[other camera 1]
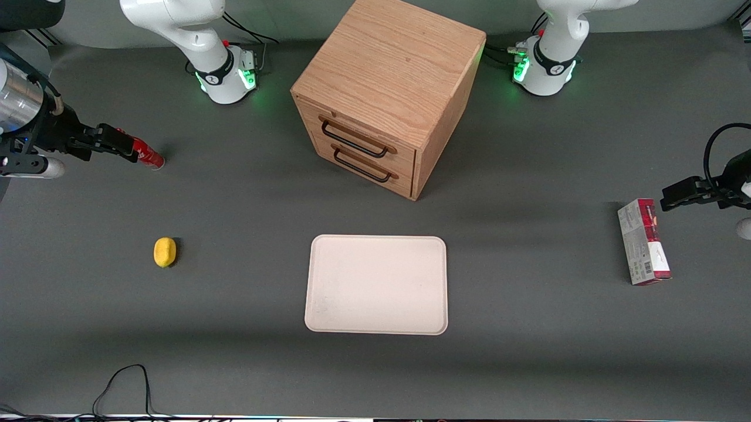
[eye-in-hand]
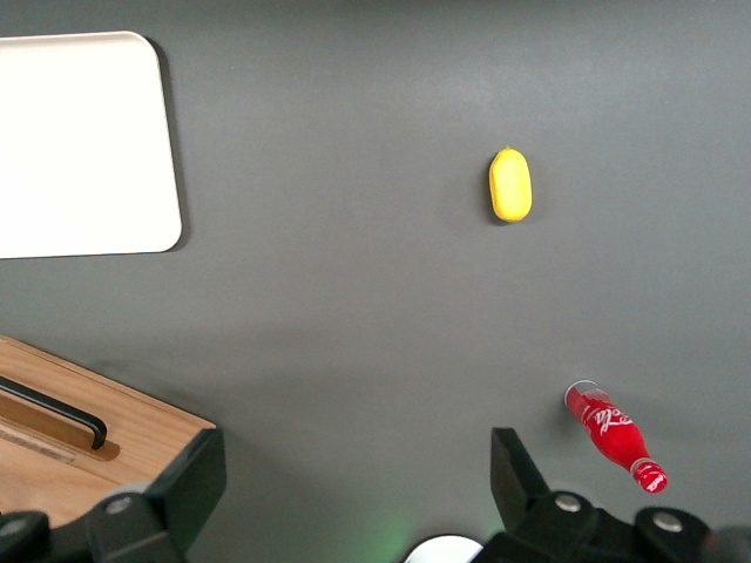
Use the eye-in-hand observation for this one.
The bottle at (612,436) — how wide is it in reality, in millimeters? 50 mm.
